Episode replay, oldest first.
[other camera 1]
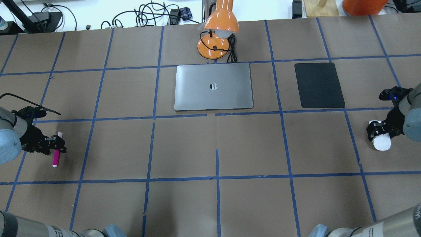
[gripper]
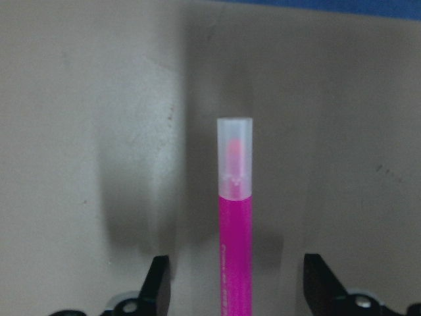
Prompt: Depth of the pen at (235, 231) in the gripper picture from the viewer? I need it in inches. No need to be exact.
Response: 6 in

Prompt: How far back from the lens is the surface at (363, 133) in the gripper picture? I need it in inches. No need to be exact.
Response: 6 in

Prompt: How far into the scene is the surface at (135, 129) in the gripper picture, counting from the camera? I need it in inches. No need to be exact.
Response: 5 in

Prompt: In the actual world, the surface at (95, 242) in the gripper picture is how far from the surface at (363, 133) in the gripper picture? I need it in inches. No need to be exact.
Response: 5 in

